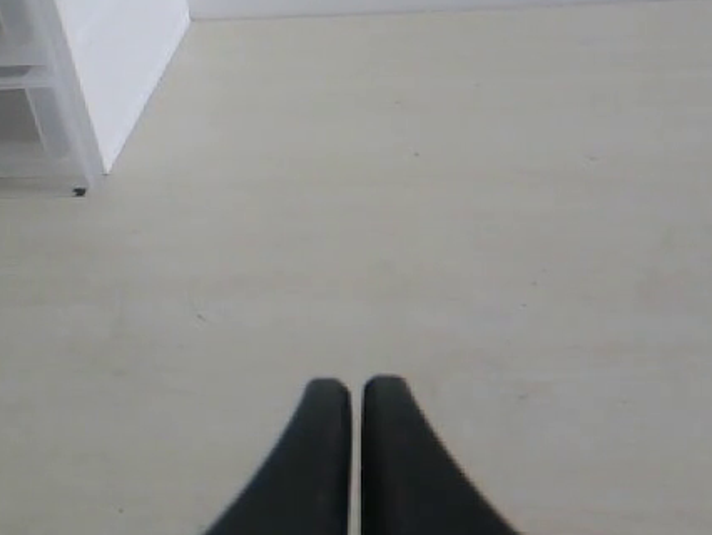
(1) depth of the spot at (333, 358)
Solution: 14.5 inches or so.
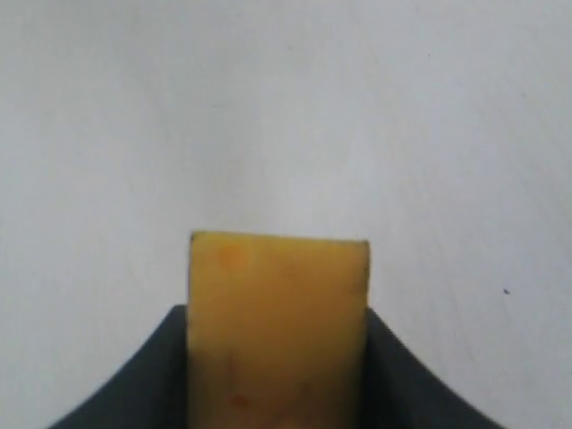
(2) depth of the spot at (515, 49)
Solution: 8.1 inches or so.
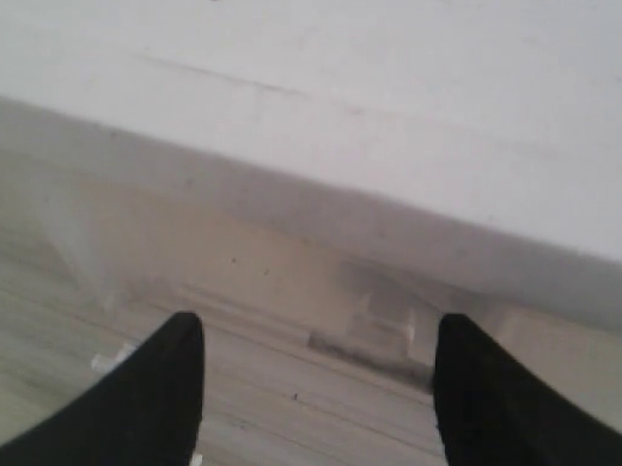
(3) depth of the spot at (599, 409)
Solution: 5.6 inches or so.
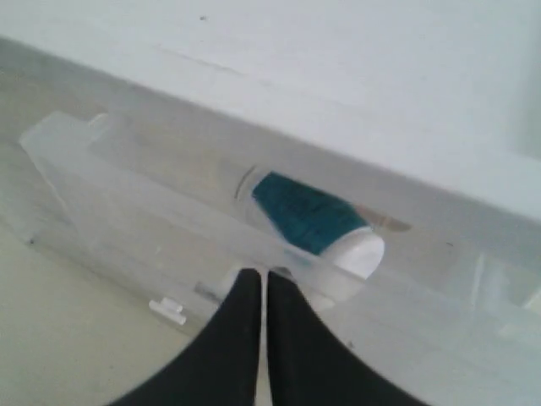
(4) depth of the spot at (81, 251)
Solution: 13.6 inches or so.
